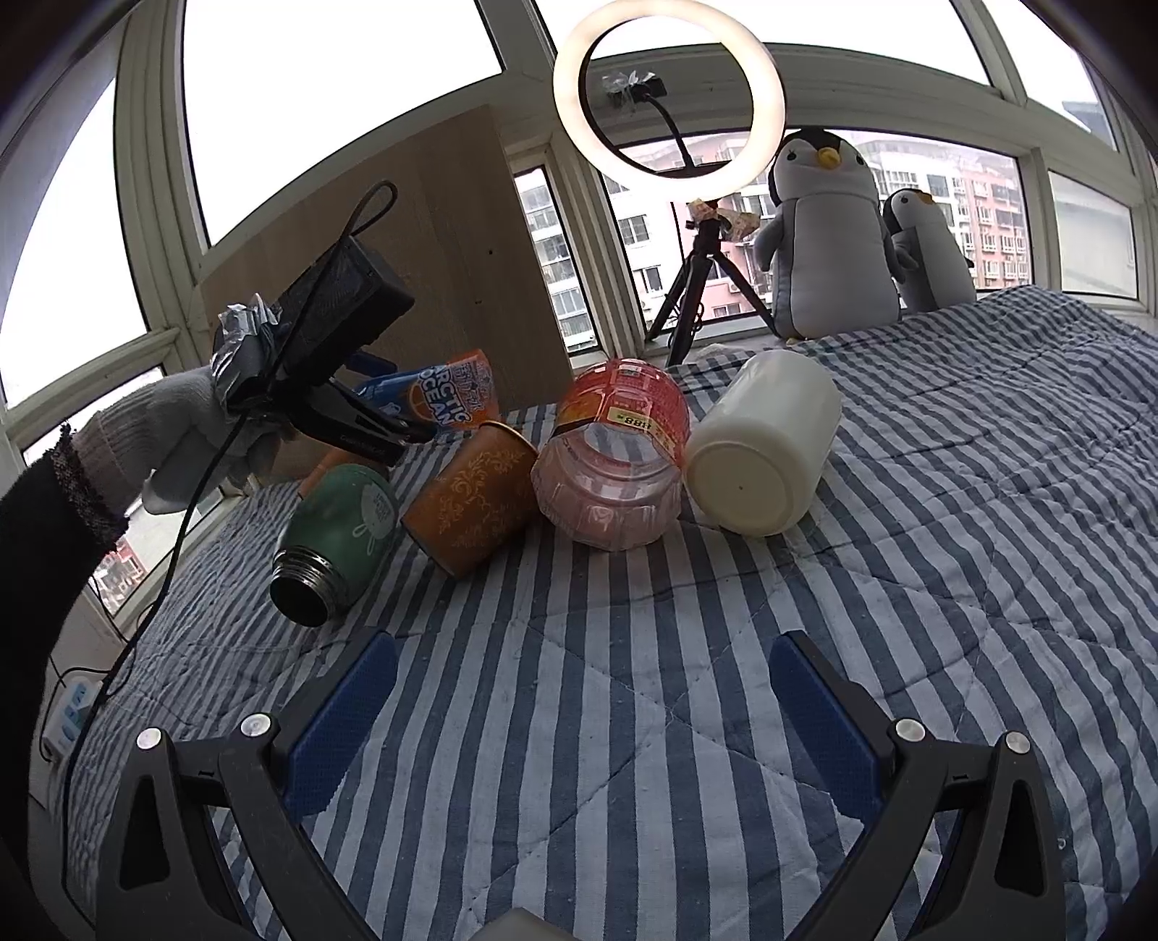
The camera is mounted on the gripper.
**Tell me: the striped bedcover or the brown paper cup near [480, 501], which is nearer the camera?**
the striped bedcover

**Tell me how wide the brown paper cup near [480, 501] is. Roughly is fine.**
about 6cm

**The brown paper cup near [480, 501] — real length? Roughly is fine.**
about 9cm

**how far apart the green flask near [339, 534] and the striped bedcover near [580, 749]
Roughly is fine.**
about 21cm

